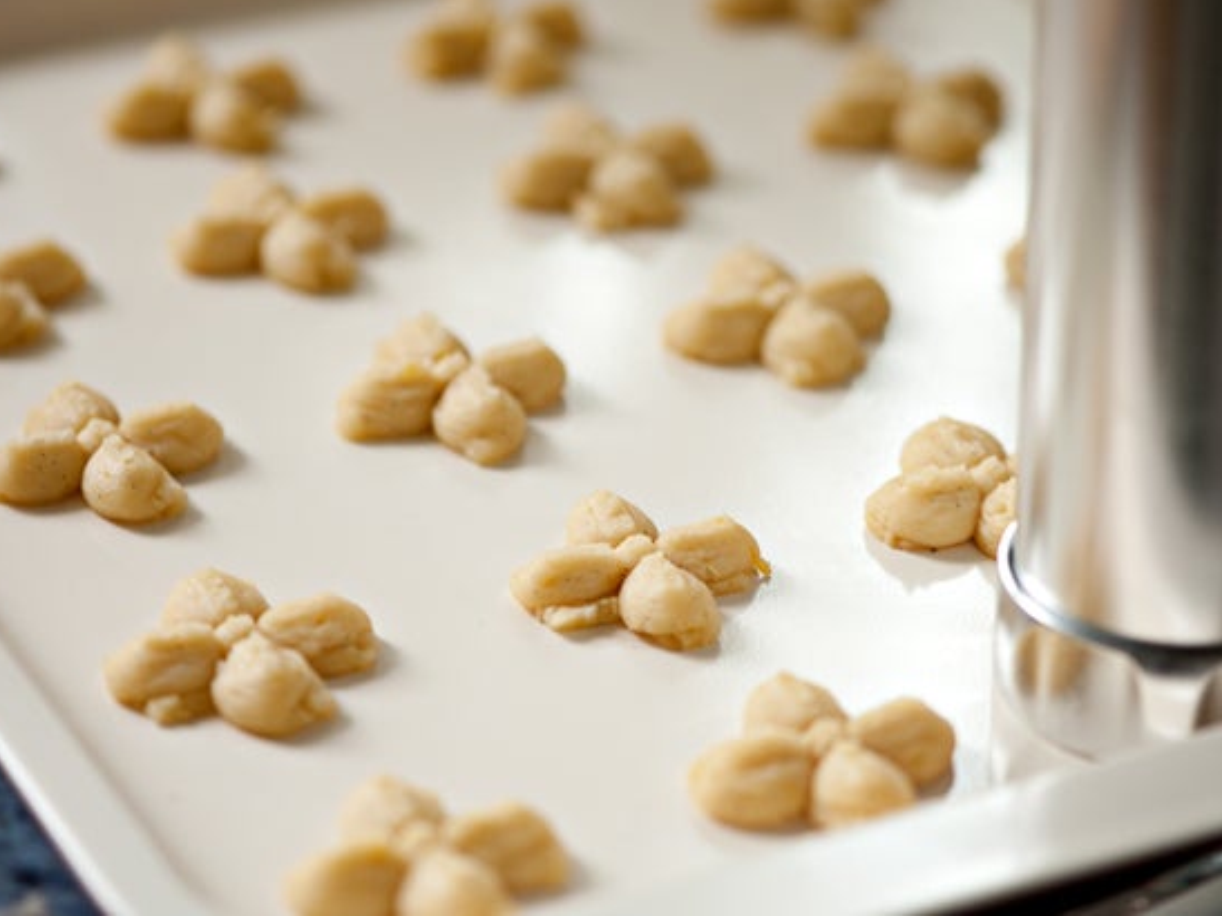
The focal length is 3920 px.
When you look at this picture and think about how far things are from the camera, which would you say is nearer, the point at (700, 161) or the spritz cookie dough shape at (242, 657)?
The spritz cookie dough shape at (242, 657).
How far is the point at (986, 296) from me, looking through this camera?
63.2 cm.
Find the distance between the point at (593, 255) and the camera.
64.9 cm.
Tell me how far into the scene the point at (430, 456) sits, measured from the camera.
58.6 cm.
